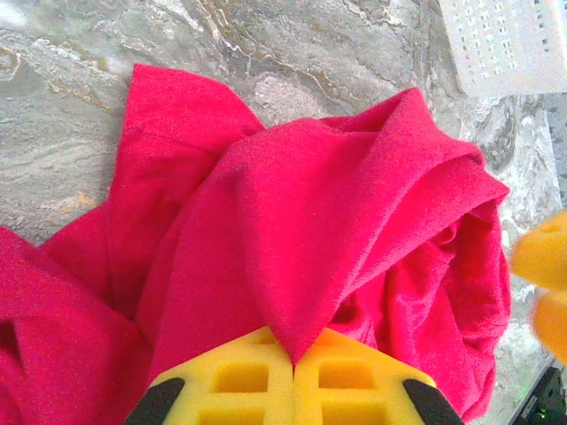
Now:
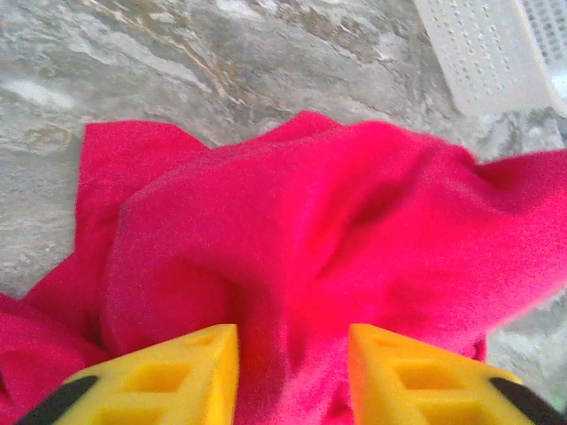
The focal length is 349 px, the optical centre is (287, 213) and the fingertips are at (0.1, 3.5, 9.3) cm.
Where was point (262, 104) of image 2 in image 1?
[261, 54]
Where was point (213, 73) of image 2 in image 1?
[206, 8]
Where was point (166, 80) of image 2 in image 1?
[149, 8]
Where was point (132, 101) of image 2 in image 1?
[104, 28]
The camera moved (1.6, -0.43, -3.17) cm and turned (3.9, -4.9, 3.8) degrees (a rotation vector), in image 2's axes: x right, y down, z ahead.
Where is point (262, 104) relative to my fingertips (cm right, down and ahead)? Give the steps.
In image 1: (261, 54)
Lens distortion: small
With the camera's turn undone = (261, 54) rotated by (-3.9, 4.9, -3.8) degrees = (282, 83)
Parallax in y = 83 - 104 = -21 px
Pixels from centre = 83 - 213 = -130 px
Depth = (focal length * move down - pixels from centre * move ahead) / parallax = (349 * (-0.43) - (-130) * (-3.17)) / (-21) = (-150.07 - 412.1) / (-21) = -562.17 / (-21) = 26.8 cm
Right of the camera = (x - centre x) * depth / focal length = (262 - 287) * 26.8 / 349 = -1.9 cm
Down from the camera = (y - centre y) * depth / focal length = (104 - 213) * 26.8 / 349 = -8.4 cm
From the fingertips = (right, down, depth) - fingertips = (-1.9, -8.4, 26.8) - (0.1, 3.5, 9.3) = (-2.0, -11.9, 17.5) cm
Between the fingers? no
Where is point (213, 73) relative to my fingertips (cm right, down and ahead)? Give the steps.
In image 1: (206, 8)
Lens distortion: small
With the camera's turn undone = (206, 8) rotated by (-3.9, 4.9, -3.8) degrees = (227, 46)
Parallax in y = 46 - 73 = -27 px
Pixels from centre = 46 - 213 = -167 px
Depth = (focal length * move down - pixels from centre * move ahead) / parallax = (349 * (-0.43) - (-167) * (-3.17)) / (-27) = (-150.07 - 529.39) / (-27) = -679.46 / (-27) = 25.2 cm
Right of the camera ≈ -5.4 cm
Down from the camera ≈ -10.2 cm
From the fingertips = (right, down, depth) - fingertips = (-5.4, -10.2, 25.2) - (0.1, 3.5, 9.3) = (-5.5, -13.7, 15.9) cm
Between the fingers? no
